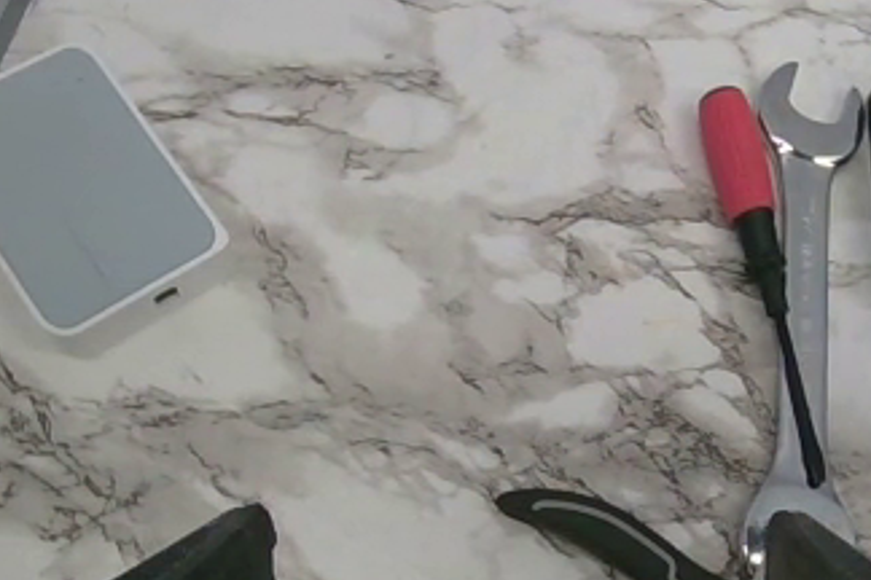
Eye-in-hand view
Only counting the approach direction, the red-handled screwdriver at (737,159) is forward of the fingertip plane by 25.9 cm.
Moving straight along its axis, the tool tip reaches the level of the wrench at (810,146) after 27.7 cm.
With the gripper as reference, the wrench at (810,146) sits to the right.
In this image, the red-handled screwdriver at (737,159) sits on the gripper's right.
